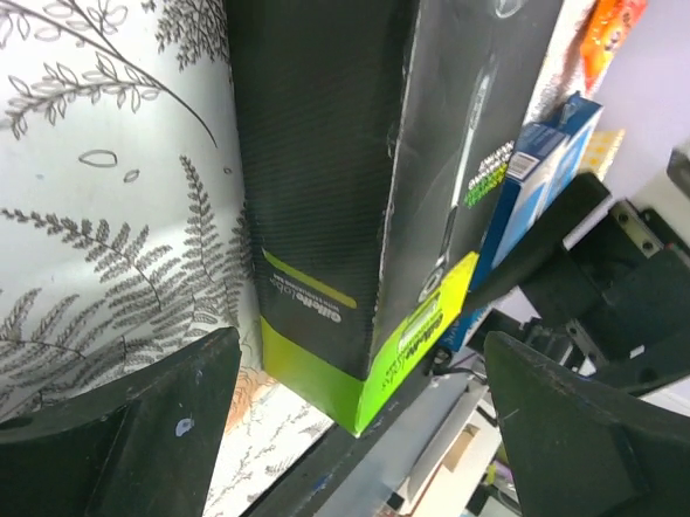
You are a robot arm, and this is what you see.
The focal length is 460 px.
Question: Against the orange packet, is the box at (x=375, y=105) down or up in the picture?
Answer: down

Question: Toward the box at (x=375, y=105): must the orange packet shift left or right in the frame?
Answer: left

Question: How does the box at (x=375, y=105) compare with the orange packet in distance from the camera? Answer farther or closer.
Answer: closer

